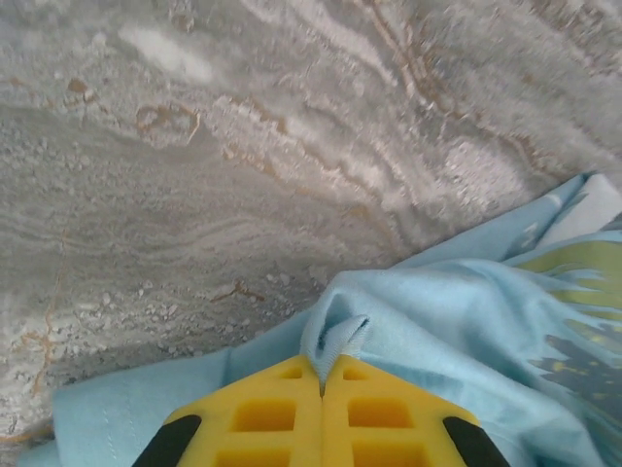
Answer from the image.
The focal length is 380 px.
Q1. Give me the depth of the spot at pixel x=464, y=374. Use centimeters. Roughly is fine.
A1. Approx. 14 centimeters

Q2. The spot at pixel x=464, y=374 to the spot at pixel x=241, y=360, how far? Use centimeters. Roughly is fine.
A2. Approx. 8 centimeters

Q3. How much more distant from the viewpoint is the spot at pixel x=402, y=226 than the spot at pixel x=254, y=346? Use centimeters. Roughly is fine.
A3. Approx. 5 centimeters

Q4. What margin of depth does the spot at pixel x=542, y=270 have over the spot at pixel x=490, y=400? Use centimeters. Roughly is fine.
A4. Approx. 3 centimeters

Q5. Which one's nearer, the spot at pixel x=529, y=410 or the spot at pixel x=241, y=360?
A5. The spot at pixel x=241, y=360

Q6. What's the straight distance from the spot at pixel x=254, y=346 over to the spot at pixel x=490, y=400? Use centimeters. Roughly is fine.
A6. Approx. 10 centimeters

